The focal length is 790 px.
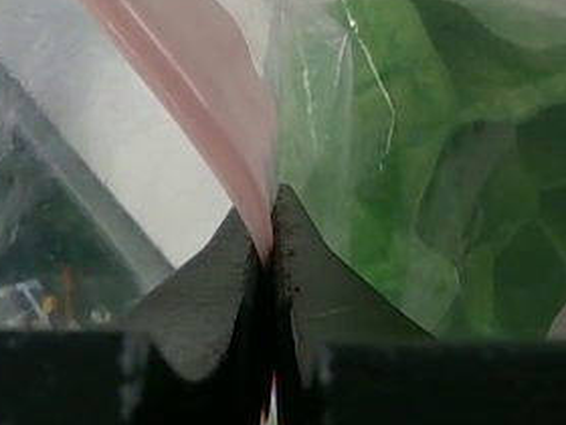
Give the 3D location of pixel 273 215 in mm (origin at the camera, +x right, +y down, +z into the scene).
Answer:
(-1, 0, 128)

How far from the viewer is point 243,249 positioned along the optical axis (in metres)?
0.11

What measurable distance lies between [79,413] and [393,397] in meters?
0.01

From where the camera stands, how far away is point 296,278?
10.0 cm

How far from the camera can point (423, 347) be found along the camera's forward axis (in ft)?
0.11

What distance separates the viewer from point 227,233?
120 mm

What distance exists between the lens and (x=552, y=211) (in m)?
0.24

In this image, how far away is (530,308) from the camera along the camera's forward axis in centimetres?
23.9

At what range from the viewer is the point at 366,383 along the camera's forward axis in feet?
0.12

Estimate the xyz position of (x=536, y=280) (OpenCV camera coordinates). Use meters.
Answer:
(0.077, 0.019, 0.240)

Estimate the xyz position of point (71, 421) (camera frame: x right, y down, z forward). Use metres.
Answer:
(-0.008, 0.008, 0.032)

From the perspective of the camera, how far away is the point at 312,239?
0.12m

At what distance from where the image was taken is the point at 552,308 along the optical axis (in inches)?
9.52
